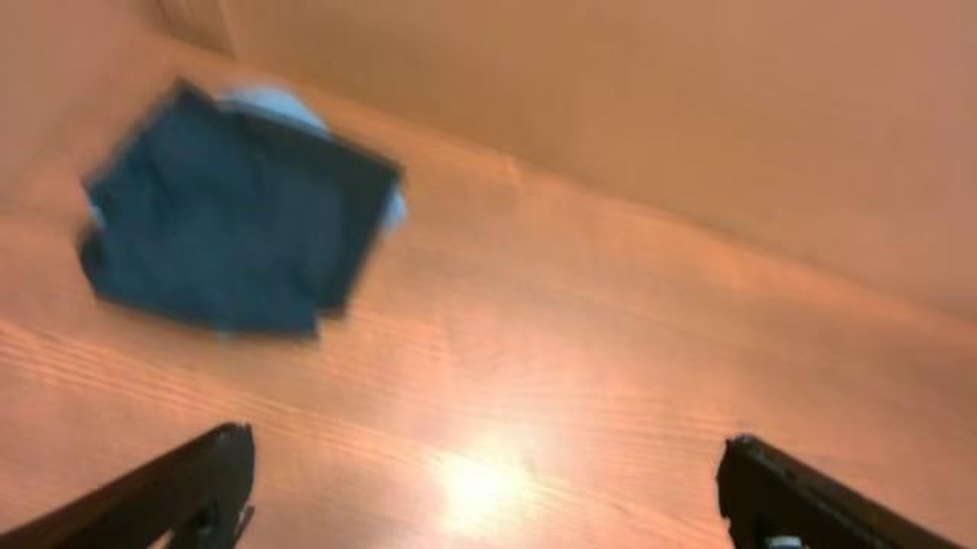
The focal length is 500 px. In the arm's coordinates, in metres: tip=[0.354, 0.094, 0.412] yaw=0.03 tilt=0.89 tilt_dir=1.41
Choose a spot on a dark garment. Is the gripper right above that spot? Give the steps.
Dark garment: pixel (238, 203)
Spot straight below the gripper: (385, 483)
Gap right in the picture ≈ -0.157 m
Gap up in the picture ≈ 0.233 m
Picture right, in the arm's axes = (cos(yaw), sin(yaw)) = (cos(0.03), sin(0.03)) = (1.000, 0.030)
Picture up, in the arm's axes = (-sin(yaw), cos(yaw)) = (-0.030, 1.000)
Move = gap right × picture right + gap up × picture up = -0.157 × (1.000, 0.030) + 0.233 × (-0.030, 1.000) = (-0.164, 0.228) m
Target = tip + move = (0.354, 0.094) + (-0.164, 0.228) = (0.190, 0.322) m
Length of the move = √((-0.164)² + 0.228²) = 0.281 m
Lined up (within 0.02 m)? 0.281 ≥ 0.02, so no
